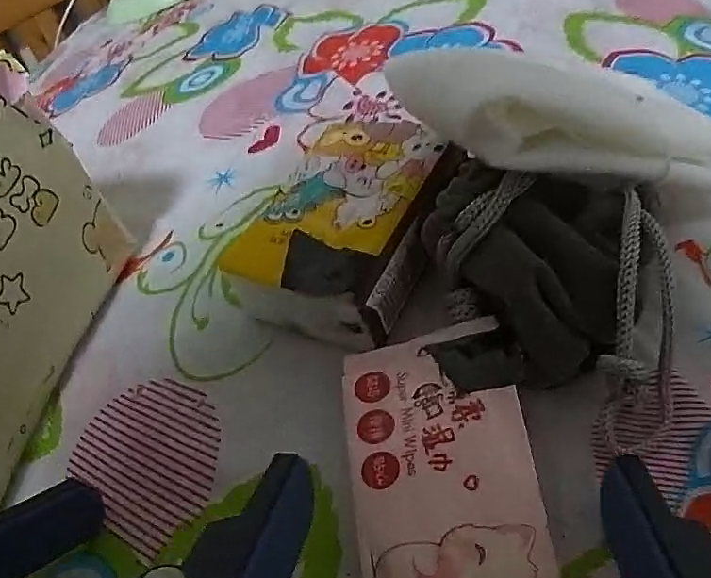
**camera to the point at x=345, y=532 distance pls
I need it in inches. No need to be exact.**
About 5 in from the camera.

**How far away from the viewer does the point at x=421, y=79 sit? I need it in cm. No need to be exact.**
Depth: 15 cm.

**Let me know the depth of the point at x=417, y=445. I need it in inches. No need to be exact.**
Close to 5 in.

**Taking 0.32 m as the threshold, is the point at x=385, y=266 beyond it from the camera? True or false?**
false

